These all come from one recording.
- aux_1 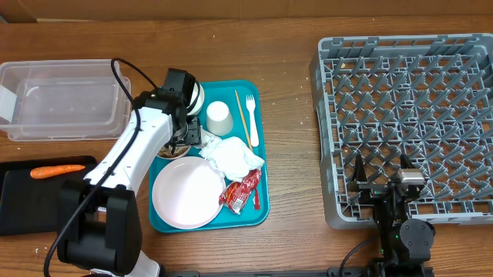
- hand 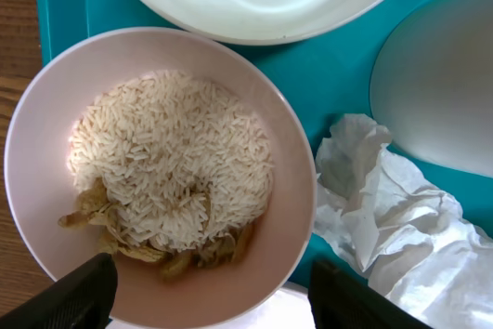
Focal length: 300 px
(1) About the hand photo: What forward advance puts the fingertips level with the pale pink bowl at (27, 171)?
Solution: About 3.8 centimeters.
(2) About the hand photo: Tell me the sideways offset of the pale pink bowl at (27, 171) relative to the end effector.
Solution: Looks like 7.6 centimeters to the left.
